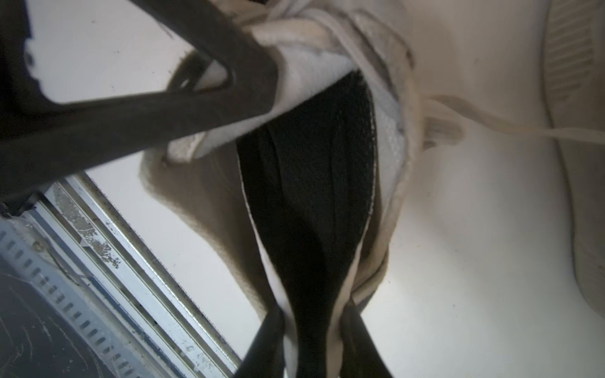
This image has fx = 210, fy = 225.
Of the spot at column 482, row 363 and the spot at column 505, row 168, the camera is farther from the spot at column 482, row 363.
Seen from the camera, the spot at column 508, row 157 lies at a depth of 14.2 cm.
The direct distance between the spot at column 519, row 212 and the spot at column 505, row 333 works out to 9.7 cm.
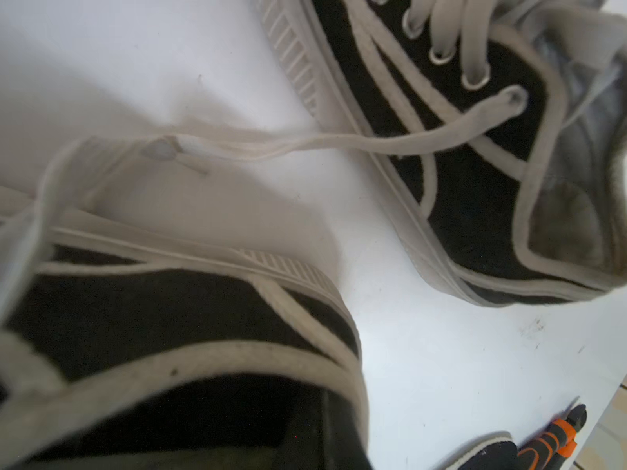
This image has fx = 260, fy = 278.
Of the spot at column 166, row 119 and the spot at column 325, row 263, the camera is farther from the spot at column 325, row 263.
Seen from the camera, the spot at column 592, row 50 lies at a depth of 7.5 cm.
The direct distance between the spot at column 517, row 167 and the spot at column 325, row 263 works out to 9.8 cm.
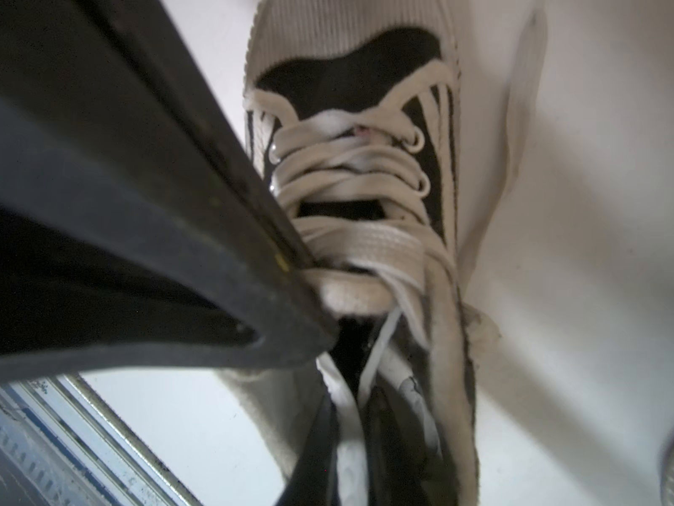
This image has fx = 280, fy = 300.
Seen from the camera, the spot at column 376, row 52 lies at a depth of 9.8 cm.
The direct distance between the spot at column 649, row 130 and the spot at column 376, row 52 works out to 12.2 cm.
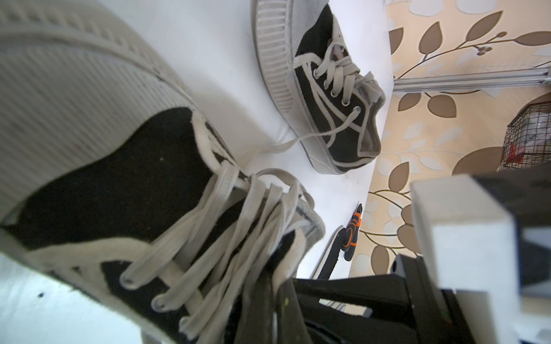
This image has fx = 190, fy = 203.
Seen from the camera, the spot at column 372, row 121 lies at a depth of 25.4 cm.
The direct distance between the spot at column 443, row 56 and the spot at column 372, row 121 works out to 56.8 cm.
